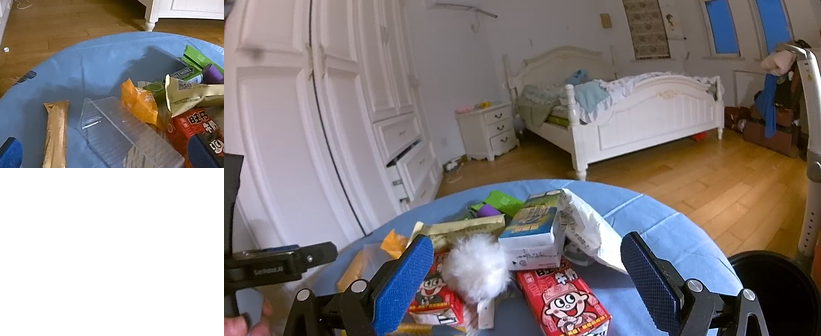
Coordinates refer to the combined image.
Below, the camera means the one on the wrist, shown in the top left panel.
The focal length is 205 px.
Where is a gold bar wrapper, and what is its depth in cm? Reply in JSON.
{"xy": [56, 143], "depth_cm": 20.2}
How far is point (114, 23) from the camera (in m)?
1.742
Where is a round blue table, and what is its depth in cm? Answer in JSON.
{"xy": [77, 71], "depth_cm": 30.1}
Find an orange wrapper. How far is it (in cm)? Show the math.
Pixel: (139, 99)
Edge pixels: (120, 91), (158, 113)
Apparent size = sqrt((158 - 120)**2 + (113 - 91)**2) = 44 px
Physical size ~ 4.8 cm
Depth = focal length * physical size / apparent size = 205 * 4.8 / 44 = 22.4 cm
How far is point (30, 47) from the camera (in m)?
1.374
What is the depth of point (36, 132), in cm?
21.9
